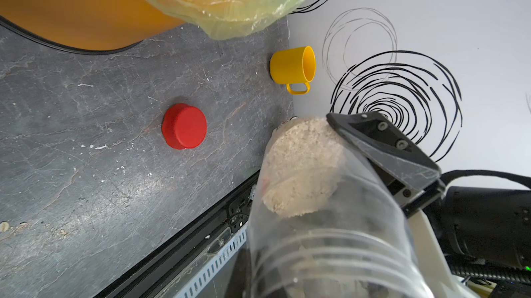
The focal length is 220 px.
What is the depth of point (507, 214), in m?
0.17
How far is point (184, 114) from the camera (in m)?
0.35
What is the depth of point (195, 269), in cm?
41.4
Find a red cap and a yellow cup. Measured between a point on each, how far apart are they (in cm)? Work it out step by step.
Red cap: pixel (186, 121), depth ≈ 35.2 cm
Yellow cup: pixel (292, 64), depth ≈ 53.5 cm
Gap in the image plane ≈ 23.9 cm
Depth gap = 53.5 − 35.2 = 18.3 cm
Distance = √(gap in the image plane² + depth gap²) = √(23.9² + 18.3²) = 30.1 cm
